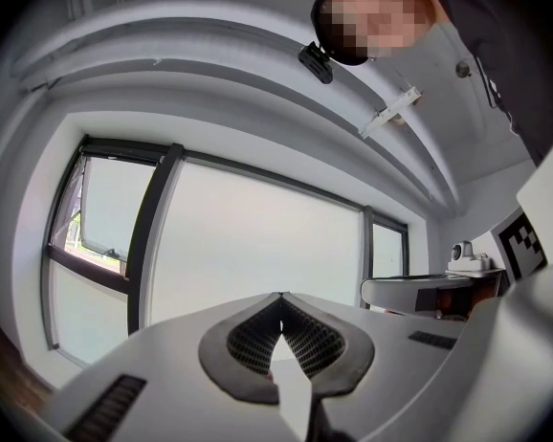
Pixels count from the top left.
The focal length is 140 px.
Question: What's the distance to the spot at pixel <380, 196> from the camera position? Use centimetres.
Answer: 103.7 centimetres

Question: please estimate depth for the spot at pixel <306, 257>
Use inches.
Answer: 40.5 inches

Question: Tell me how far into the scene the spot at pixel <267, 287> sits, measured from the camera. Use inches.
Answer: 35.0 inches

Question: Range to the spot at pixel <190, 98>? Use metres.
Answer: 0.579 metres

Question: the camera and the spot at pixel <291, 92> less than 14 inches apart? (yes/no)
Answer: no

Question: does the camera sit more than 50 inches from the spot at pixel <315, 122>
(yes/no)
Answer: no

